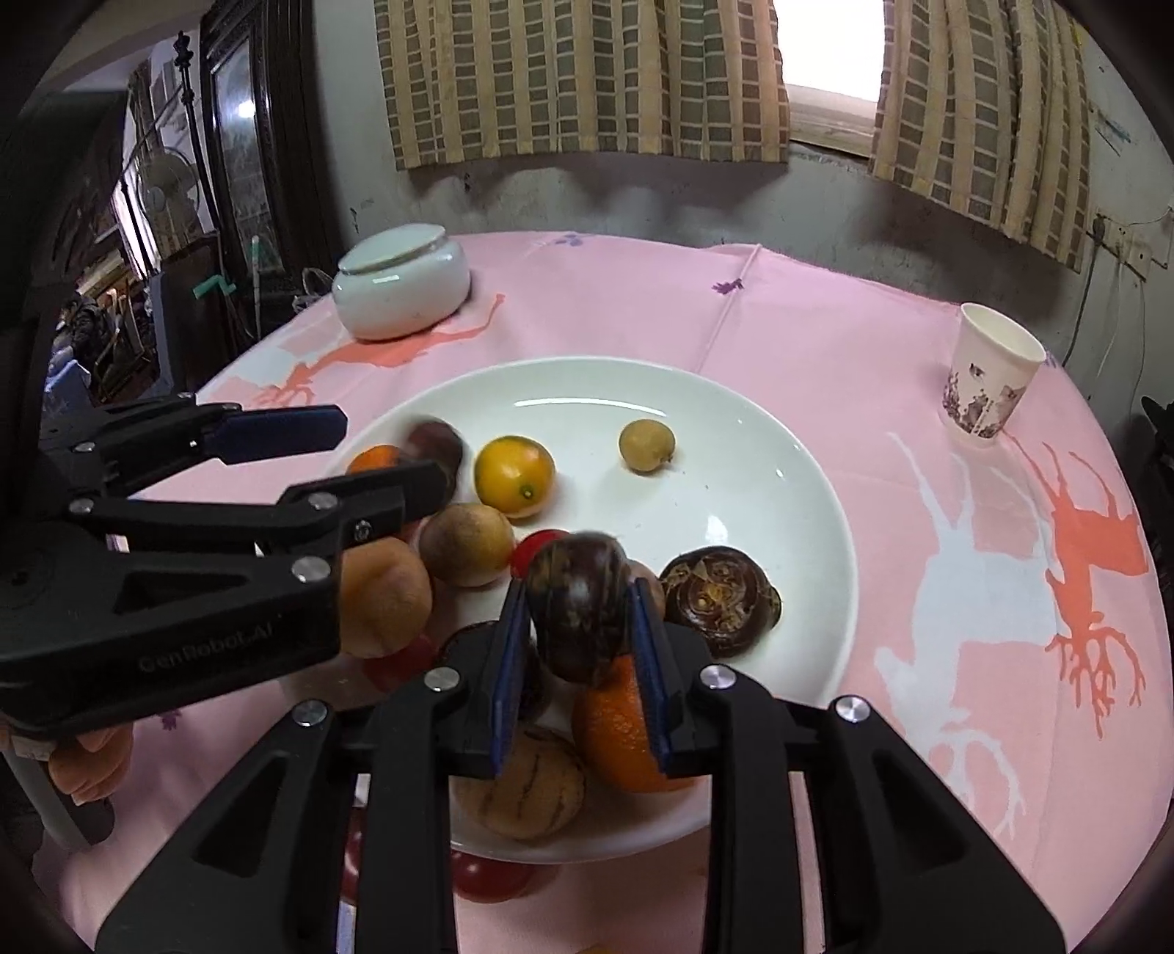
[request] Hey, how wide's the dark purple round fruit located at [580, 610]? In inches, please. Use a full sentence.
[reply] The real-world width of the dark purple round fruit located at [580, 610] is close to 0.9 in.
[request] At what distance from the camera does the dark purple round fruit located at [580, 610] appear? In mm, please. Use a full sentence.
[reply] The camera is separated from the dark purple round fruit located at [580, 610] by 98 mm.
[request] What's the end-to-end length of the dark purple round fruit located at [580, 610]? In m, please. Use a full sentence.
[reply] The overall length of the dark purple round fruit located at [580, 610] works out to 0.039 m.
